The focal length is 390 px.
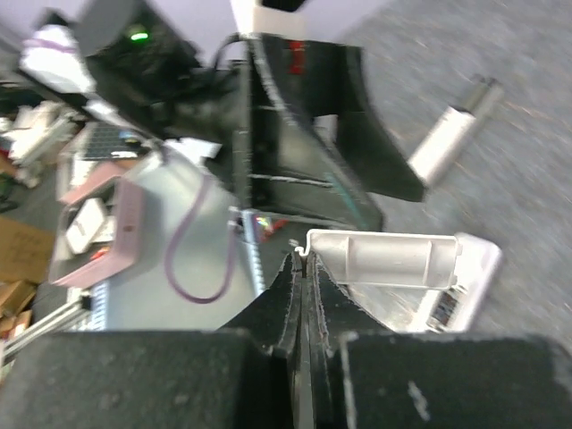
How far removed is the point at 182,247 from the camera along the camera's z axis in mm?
673

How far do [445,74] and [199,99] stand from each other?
1.227 ft

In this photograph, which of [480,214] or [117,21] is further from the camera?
[480,214]

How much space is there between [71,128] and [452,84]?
43.06 inches

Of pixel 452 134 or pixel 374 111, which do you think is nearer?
pixel 374 111

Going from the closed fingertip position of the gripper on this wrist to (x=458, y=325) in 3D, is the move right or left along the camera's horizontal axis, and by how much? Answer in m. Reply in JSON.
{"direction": "right", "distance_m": 0.161}

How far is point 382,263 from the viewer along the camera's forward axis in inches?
5.57

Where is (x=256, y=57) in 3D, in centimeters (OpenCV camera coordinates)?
(-1.5, -8.2, 20.4)

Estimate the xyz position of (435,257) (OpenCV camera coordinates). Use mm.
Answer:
(54, 16, 136)

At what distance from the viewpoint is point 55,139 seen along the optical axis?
120.1 cm

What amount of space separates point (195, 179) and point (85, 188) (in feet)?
0.931

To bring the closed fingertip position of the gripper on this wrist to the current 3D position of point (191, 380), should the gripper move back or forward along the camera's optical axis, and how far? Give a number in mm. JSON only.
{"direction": "back", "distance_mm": 117}

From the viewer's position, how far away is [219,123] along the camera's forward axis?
269mm

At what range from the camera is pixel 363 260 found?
0.143 m

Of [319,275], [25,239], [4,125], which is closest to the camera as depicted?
[319,275]

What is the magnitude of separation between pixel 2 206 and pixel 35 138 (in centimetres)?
285.8

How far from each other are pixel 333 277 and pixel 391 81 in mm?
481

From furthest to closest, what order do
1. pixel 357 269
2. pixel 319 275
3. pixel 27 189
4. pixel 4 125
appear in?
pixel 27 189
pixel 4 125
pixel 357 269
pixel 319 275

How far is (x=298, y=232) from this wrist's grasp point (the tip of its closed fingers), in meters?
0.386

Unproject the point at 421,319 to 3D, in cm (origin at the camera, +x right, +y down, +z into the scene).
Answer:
(13.9, 10.8, 38.7)

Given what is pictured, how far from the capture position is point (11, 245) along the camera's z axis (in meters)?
2.476

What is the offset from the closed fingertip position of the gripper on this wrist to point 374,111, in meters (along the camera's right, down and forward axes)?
(0.055, -0.091, 0.122)

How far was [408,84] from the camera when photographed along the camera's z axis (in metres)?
0.534

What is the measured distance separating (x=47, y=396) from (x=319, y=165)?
18.8cm

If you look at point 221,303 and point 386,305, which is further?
point 221,303

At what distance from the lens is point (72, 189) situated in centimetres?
88.8

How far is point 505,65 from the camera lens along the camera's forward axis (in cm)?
46.0
